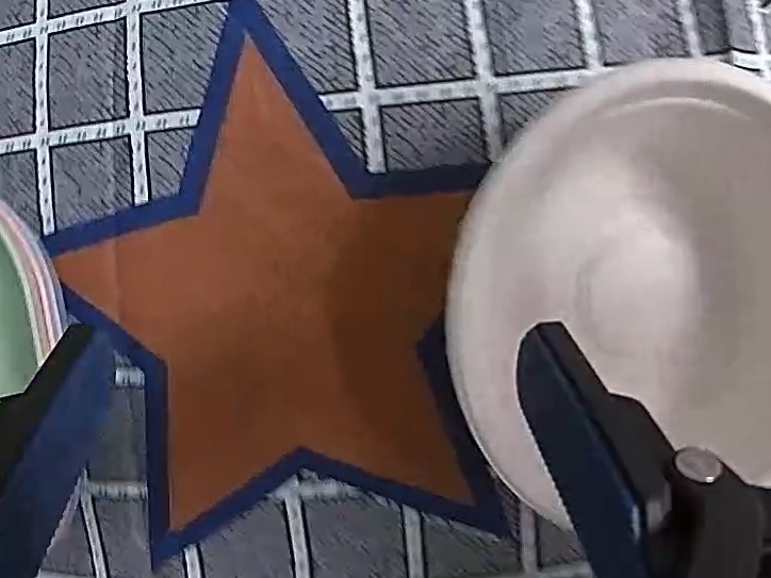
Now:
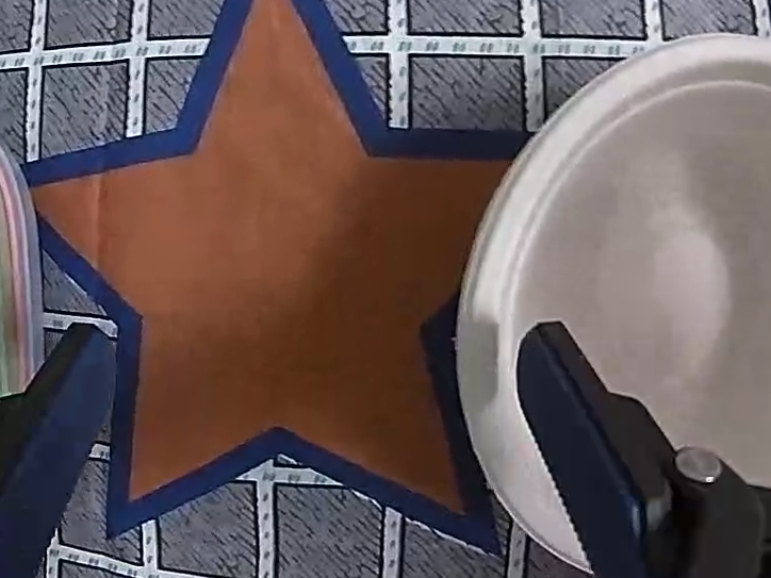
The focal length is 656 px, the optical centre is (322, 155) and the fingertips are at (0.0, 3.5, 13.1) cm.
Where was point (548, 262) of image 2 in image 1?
[522, 275]
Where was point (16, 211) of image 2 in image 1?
[43, 279]
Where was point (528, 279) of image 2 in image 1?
[505, 292]
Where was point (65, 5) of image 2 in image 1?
[64, 88]
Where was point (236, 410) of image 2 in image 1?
[260, 436]
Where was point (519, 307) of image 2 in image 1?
[499, 318]
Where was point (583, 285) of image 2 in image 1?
[556, 292]
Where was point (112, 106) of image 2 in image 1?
[118, 177]
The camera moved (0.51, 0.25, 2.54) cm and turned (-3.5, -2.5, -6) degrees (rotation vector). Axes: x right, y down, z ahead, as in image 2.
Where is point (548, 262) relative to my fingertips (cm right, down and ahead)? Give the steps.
In image 1: (522, 275)
Lens distortion: too large to triangulate
Depth by eye ≈ 15.2 cm
Right of the camera ≈ 5.5 cm
Down from the camera ≈ 2.6 cm
From the fingertips = (right, down, depth) − fingertips = (5.5, 2.6, 15.2) − (0.0, 3.5, 13.1) = (5.5, -0.9, 2.1) cm
Between the fingers? no
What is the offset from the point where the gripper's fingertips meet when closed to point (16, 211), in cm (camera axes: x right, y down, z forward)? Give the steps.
In image 1: (43, 279)
Lens distortion: noticeable, but triangulation still works here
Without the rotation = (43, 279) rotated by (3.5, 2.5, 6) degrees = (69, 209)
Shift in x = 69 − 16 = 53 px
Pixels from centre = 69 − 322 = -253 px
Depth = (focal length × move right − pixels from centre × move ahead) / shift = (656 × 0.51 − (-253) × 2.54) / 53 = (334.56 − (-642.62)) / 53 = 977.18 / 53 = 18.4 cm
Right of the camera ≈ -9.3 cm
Down from the camera ≈ 1.7 cm
From the fingertips = (right, down, depth) − fingertips = (-9.3, 1.7, 18.4) − (0.0, 3.5, 13.1) = (-9.3, -1.8, 5.3) cm
Between the fingers? no
